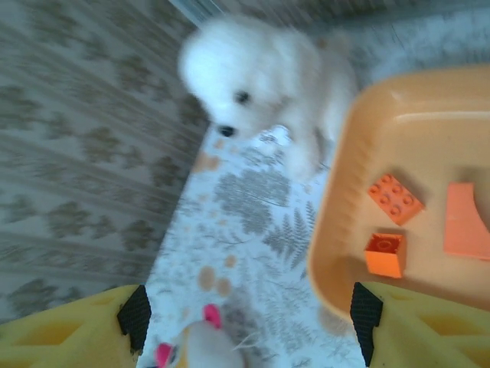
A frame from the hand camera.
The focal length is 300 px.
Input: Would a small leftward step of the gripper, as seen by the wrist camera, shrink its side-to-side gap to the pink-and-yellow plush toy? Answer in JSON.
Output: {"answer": "yes"}
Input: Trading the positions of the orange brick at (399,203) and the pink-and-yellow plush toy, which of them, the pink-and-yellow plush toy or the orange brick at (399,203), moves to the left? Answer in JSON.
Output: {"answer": "the orange brick"}
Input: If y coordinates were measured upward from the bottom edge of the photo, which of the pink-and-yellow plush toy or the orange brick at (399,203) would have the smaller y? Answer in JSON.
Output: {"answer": "the pink-and-yellow plush toy"}
